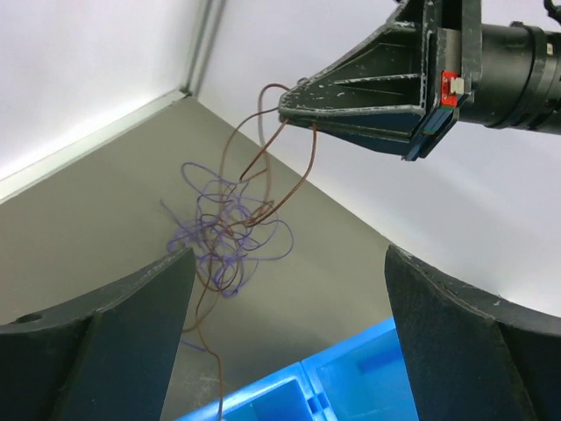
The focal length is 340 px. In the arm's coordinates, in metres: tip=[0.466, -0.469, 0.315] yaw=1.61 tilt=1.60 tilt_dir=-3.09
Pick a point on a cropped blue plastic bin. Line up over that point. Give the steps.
Cropped blue plastic bin: at (355, 381)
Where the gripper would land: (180, 403)
Offset right in the picture ≈ 0.212 m
Offset up in the picture ≈ 0.047 m
Picture right, in the arm's axes = (cos(yaw), sin(yaw)) = (cos(1.61), sin(1.61)) = (-0.039, 0.999)
Picture up, in the arm's axes = (-sin(yaw), cos(yaw)) = (-0.999, -0.039)
Move = offset right × picture right + offset up × picture up = 0.212 × (-0.039, 0.999) + 0.047 × (-0.999, -0.039) = (-0.055, 0.210) m
Target = tip + move = (0.466, -0.469) + (-0.055, 0.210) = (0.411, -0.259) m
Length of the move = √((-0.055)² + 0.210²) = 0.217 m
Lined up already (within 0.02 m)? 0.217 ≥ 0.02, so no
